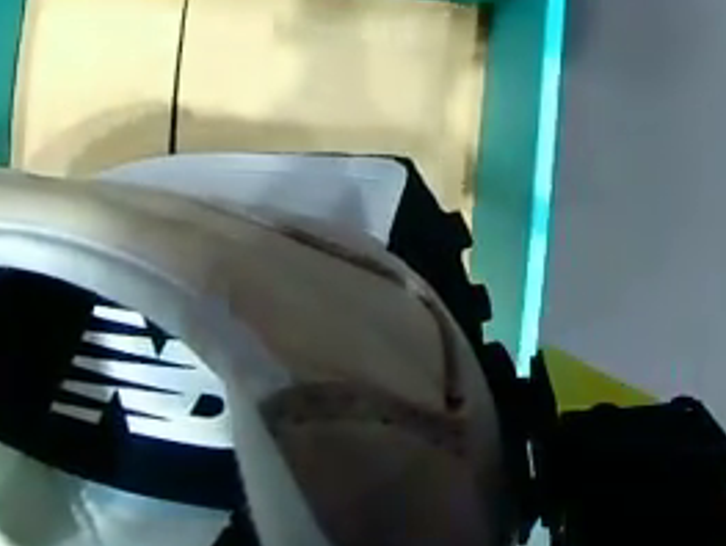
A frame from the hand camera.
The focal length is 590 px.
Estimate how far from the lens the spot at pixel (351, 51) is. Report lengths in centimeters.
36.7 centimetres.
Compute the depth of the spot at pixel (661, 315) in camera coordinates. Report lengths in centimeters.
41.3 centimetres.
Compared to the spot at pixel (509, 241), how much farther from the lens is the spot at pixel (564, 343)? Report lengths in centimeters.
12.7 centimetres.
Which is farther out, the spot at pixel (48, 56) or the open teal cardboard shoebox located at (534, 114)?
The spot at pixel (48, 56).
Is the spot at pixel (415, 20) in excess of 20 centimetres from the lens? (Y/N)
Y.
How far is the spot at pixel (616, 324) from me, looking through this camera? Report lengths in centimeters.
41.4 centimetres.
